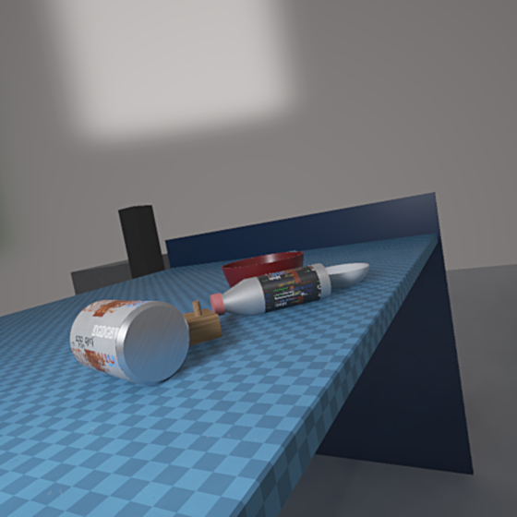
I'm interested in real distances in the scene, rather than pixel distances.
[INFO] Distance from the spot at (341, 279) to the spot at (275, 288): 14 cm
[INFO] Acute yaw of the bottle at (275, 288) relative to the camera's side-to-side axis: 15 degrees
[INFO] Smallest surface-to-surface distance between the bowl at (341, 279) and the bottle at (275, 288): 3 cm
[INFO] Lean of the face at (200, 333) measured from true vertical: 0 degrees
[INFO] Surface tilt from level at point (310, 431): 90 degrees
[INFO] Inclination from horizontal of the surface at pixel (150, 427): 0 degrees
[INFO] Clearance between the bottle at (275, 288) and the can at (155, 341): 11 cm
